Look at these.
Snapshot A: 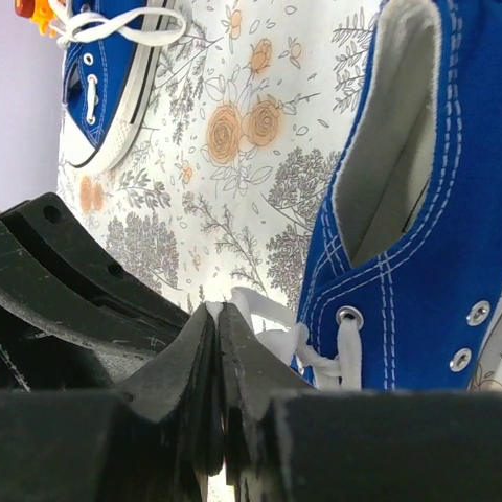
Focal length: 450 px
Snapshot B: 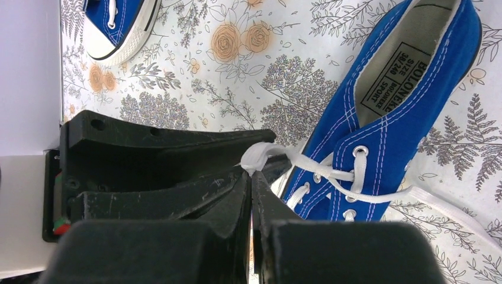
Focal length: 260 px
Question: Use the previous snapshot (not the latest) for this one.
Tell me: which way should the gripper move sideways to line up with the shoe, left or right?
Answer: right

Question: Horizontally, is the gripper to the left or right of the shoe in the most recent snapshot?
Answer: right

